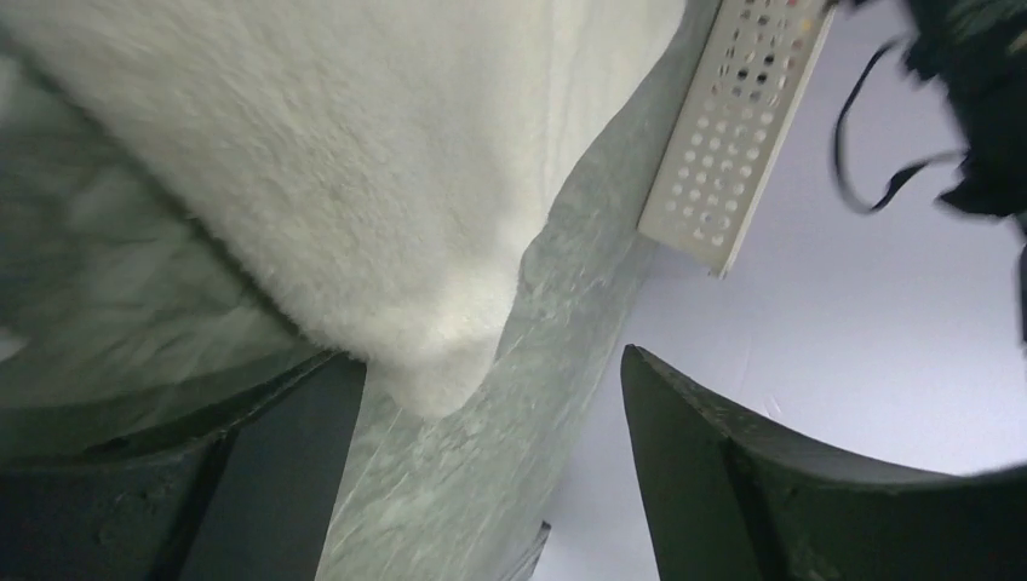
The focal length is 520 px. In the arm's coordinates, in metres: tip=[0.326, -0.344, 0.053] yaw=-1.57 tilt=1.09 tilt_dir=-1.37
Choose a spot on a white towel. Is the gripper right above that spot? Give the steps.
White towel: pixel (376, 242)
Where the gripper would land: (405, 319)
Offset right in the picture ≈ -0.003 m
Offset up in the picture ≈ 0.029 m
Picture right, in the arm's axes = (cos(yaw), sin(yaw)) = (cos(-1.57), sin(-1.57)) = (0.001, -1.000)
Picture up, in the arm's axes = (-sin(yaw), cos(yaw)) = (1.000, 0.001)
Move = offset right * picture right + offset up * picture up = -0.003 * (0.001, -1.000) + 0.029 * (1.000, 0.001) = (0.029, 0.003) m
New position = tip + move = (0.326, -0.344) + (0.029, 0.003) = (0.355, -0.341) m
Distance to move = sqrt(0.029^2 + 0.003^2) = 0.029 m
Lined up (within 0.02 m)? 0.029 >= 0.02, so no
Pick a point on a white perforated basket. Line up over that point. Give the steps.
White perforated basket: pixel (768, 33)
Where the gripper would land: (405, 319)
Offset right in the picture ≈ 0.418 m
Offset up in the picture ≈ -0.003 m
Picture right, in the arm's axes = (cos(yaw), sin(yaw)) = (cos(-1.57), sin(-1.57)) = (0.001, -1.000)
Picture up, in the arm's axes = (-sin(yaw), cos(yaw)) = (1.000, 0.001)
Move = offset right * picture right + offset up * picture up = 0.418 * (0.001, -1.000) + (-0.003) * (1.000, 0.001) = (-0.003, -0.418) m
New position = tip + move = (0.326, -0.344) + (-0.003, -0.418) = (0.323, -0.762) m
Distance to move = sqrt((-0.003)^2 + (-0.418)^2) = 0.418 m
Lined up before the move (within 0.02 m)? 0.418 >= 0.02, so no
